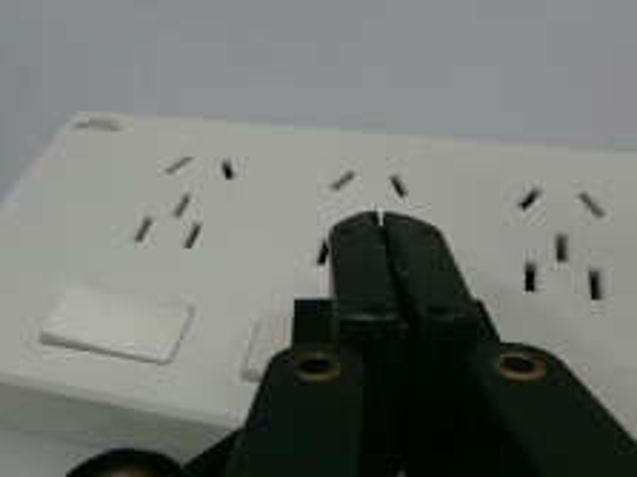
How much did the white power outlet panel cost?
I can't tell its price from the photo.
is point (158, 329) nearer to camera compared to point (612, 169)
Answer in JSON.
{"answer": true}
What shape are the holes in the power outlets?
Narrow, straight slots.
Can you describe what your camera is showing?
My closed black gripper jaws are in front of a white panel with several power outlets and rocker switches, against a plain pale background.
